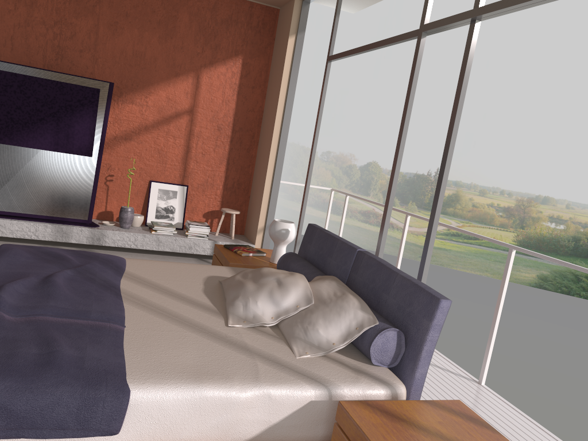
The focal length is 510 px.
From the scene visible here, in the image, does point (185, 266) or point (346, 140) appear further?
point (346, 140)

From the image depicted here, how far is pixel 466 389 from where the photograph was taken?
3.47 m

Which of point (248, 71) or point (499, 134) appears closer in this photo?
point (248, 71)

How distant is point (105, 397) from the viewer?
1.71m

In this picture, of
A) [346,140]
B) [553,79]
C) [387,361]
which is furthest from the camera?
[346,140]

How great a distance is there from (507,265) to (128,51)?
4671 mm

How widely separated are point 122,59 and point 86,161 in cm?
128

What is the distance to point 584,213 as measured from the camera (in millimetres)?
19858

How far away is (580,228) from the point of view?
1993 cm

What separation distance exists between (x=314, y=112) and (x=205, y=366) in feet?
72.3

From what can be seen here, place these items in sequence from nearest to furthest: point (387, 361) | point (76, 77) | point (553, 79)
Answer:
point (387, 361) < point (76, 77) < point (553, 79)

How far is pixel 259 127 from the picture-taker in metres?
6.48

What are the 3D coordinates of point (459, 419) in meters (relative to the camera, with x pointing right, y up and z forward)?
(0.63, -0.76, 1.95)

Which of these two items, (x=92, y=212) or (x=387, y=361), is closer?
(x=387, y=361)

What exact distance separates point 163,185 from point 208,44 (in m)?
1.78

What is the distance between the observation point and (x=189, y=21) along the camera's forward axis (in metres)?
5.98

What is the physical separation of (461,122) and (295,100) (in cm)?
748

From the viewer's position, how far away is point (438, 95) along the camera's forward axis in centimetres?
2140

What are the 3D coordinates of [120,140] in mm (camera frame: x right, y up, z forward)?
(-2032, 940, 5977)

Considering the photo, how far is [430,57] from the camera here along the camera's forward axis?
2141 cm

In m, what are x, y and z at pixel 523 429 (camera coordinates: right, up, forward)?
(1.36, -1.24, 3.03)

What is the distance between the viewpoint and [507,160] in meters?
20.7

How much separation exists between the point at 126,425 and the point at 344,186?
70.9ft
